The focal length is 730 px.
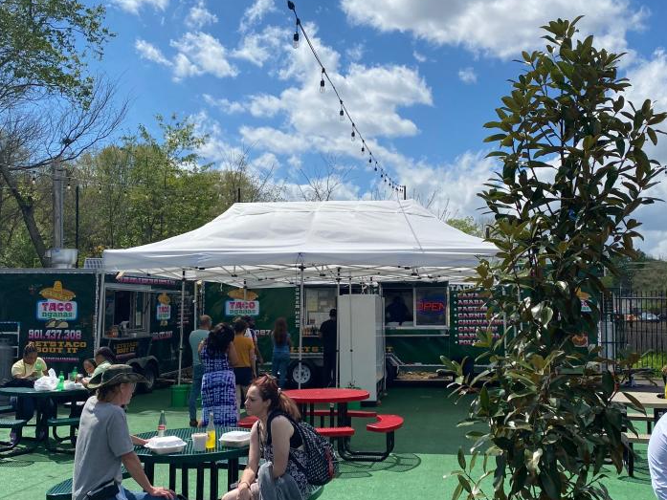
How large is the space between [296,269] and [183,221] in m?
15.0

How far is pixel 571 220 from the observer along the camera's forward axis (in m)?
3.07

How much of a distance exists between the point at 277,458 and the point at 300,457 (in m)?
0.24

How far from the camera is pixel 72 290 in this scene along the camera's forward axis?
1288cm

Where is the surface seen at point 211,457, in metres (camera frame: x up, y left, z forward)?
(-1.48, 0.87, 5.18)

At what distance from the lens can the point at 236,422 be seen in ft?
23.6

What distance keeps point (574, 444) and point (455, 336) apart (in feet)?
38.8

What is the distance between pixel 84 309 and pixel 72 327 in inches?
14.9

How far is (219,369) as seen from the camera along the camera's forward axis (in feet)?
25.7

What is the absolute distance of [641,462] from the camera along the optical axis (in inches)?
307

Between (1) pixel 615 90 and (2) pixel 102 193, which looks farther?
(2) pixel 102 193

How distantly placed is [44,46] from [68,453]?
44.6 feet

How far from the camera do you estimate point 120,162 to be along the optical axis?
1325 inches

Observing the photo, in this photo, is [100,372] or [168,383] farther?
[168,383]

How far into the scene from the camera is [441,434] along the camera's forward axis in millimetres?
9401

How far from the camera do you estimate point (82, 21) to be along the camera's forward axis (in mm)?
19913

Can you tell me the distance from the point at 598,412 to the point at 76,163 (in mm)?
33963

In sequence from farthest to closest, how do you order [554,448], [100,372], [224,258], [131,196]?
[131,196] → [224,258] → [100,372] → [554,448]

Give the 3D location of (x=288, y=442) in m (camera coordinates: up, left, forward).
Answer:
(-1.24, 0.29, 4.68)

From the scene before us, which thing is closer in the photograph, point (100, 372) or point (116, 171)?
point (100, 372)

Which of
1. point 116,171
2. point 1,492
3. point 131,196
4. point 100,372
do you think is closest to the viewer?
point 100,372

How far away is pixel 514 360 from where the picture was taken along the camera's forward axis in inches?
116

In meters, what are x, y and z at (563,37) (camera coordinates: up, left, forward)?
(0.92, -1.00, 3.14)
